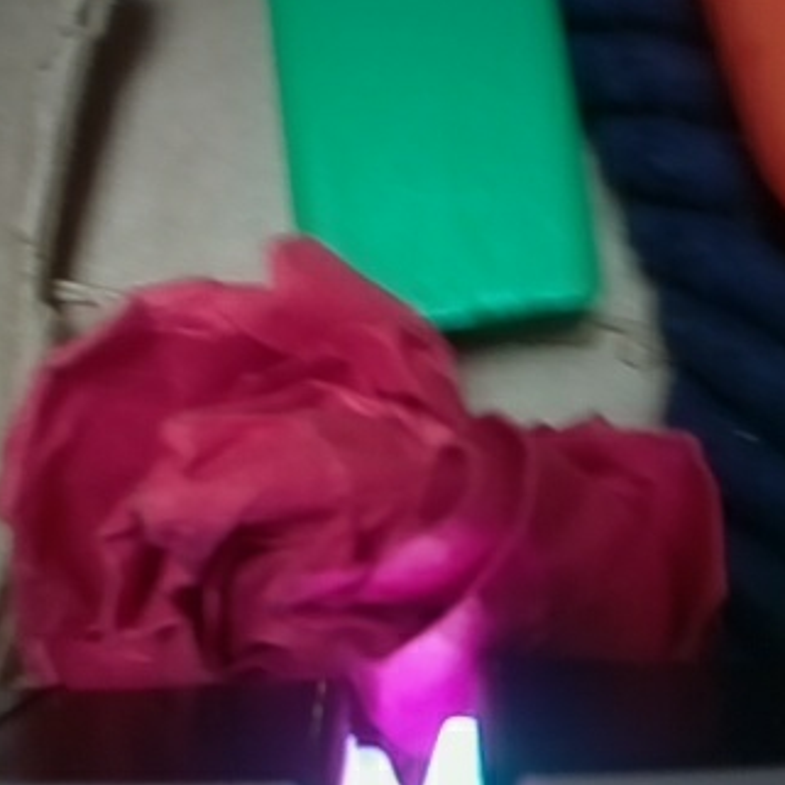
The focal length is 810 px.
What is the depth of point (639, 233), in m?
0.086
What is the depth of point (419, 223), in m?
0.080
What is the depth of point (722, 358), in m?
0.078
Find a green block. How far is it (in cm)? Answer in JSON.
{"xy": [431, 130], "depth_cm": 8.0}
